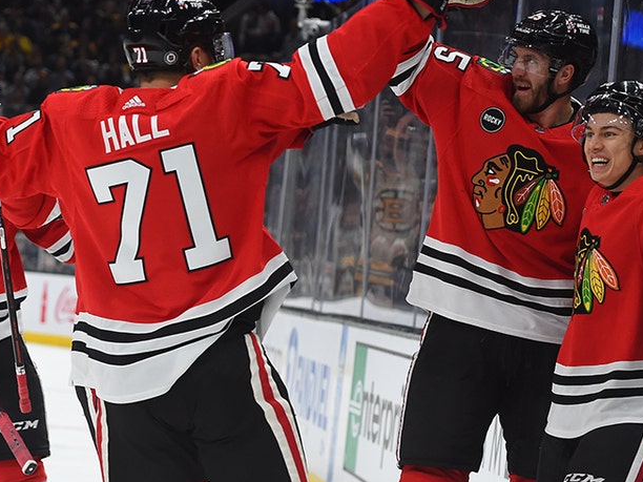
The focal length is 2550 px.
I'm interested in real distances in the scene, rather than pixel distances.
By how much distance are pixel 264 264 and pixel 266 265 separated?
12 mm

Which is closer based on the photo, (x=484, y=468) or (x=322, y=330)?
(x=484, y=468)

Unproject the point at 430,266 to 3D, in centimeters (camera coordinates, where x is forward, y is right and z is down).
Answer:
(559, 24, 6)

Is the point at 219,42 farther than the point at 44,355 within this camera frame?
No

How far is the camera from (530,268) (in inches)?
213

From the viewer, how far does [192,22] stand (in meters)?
4.42

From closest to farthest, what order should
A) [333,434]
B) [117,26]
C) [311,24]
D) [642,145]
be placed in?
[642,145], [333,434], [311,24], [117,26]

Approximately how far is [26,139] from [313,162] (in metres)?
10.4

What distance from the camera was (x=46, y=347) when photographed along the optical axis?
2299 centimetres

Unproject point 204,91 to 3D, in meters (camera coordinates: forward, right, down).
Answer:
(4.12, -0.19, -0.24)

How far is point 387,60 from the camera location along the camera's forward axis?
4.05 metres

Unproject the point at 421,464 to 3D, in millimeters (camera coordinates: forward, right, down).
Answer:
(5389, 212, 473)

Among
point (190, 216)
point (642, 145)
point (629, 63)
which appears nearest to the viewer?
point (190, 216)

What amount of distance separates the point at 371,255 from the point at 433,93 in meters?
5.69

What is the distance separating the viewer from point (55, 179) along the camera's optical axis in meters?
4.36

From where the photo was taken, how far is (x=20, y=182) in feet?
14.5

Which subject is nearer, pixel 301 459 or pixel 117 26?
pixel 301 459

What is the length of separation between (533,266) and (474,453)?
42cm

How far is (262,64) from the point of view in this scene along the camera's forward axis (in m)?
4.20

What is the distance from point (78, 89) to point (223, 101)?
42 centimetres

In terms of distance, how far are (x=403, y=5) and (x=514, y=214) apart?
1.42 m

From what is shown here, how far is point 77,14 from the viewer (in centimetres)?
3293

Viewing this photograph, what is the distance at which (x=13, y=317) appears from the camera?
5.62m
